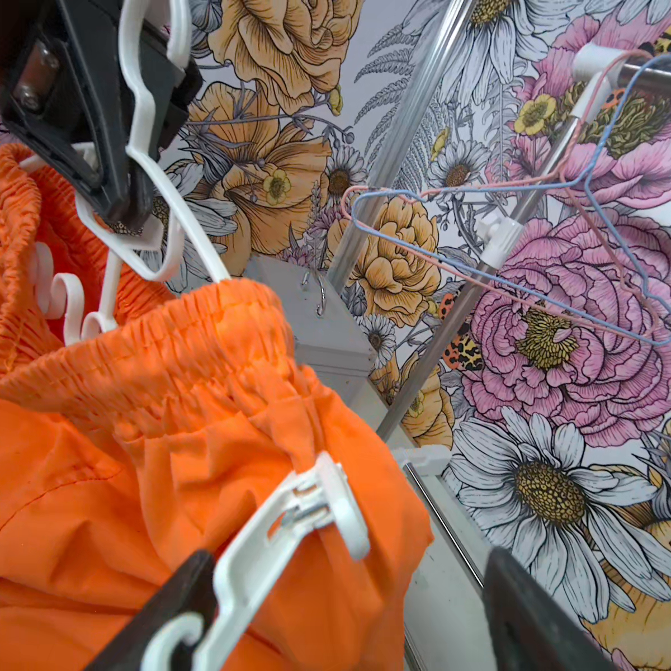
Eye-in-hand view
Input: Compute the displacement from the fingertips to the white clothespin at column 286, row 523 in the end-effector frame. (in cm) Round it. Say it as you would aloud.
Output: left by two centimetres, up by zero centimetres, forward by one centimetre
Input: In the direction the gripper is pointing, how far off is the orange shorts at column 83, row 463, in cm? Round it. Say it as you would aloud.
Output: nine centimetres
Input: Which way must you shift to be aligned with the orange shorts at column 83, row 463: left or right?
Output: left
